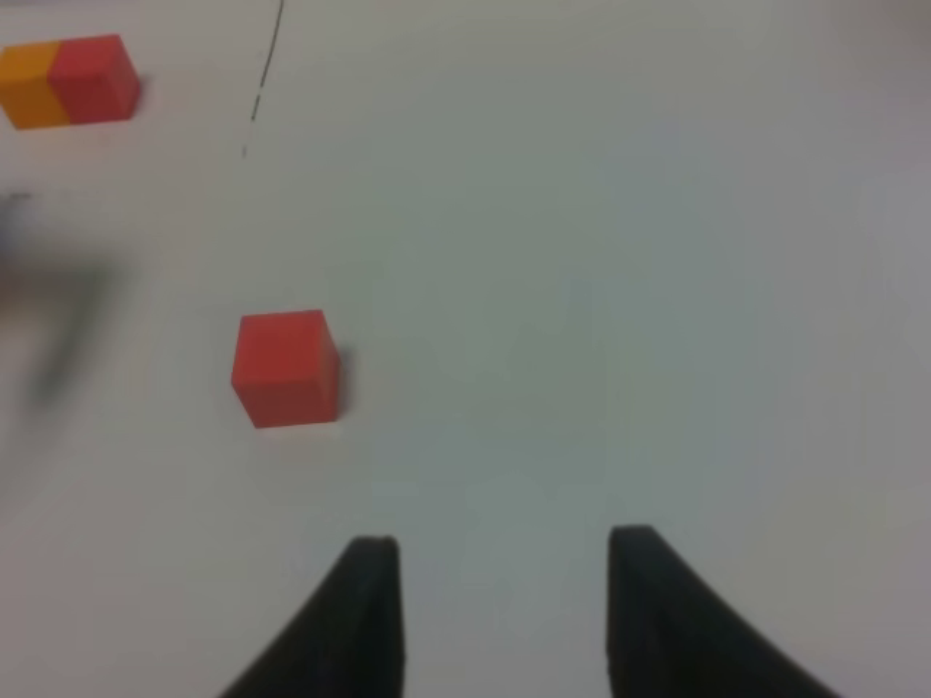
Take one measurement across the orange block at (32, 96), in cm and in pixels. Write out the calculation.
True span ≈ 4.9 cm
Endpoints: (26, 46), (36, 127)
Span in the image = √((36 − 26)² + (127 − 46)²) = 82 px
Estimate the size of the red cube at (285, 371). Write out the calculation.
True span ≈ 5.2 cm
Endpoints: (281, 312), (290, 426)
Span in the image = √((290 − 281)² + (426 − 312)²) = 114 px
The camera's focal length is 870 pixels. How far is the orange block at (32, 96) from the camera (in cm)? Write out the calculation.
Depth = focal length × true span / span in the image = 870 × 4.9 / 82 = 52.0 cm
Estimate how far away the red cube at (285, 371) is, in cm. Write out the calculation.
Depth = focal length × true span / span in the image = 870 × 5.2 / 114 = 39.7 cm
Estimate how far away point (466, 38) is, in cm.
59.6
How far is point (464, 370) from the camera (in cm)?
41.9
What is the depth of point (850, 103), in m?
0.521
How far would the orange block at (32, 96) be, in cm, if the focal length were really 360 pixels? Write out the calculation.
Depth = focal length × true span / span in the image = 360 × 4.9 / 82 = 21.5 cm
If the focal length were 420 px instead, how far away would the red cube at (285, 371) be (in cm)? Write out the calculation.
Depth = focal length × true span / span in the image = 420 × 5.2 / 114 = 19.2 cm
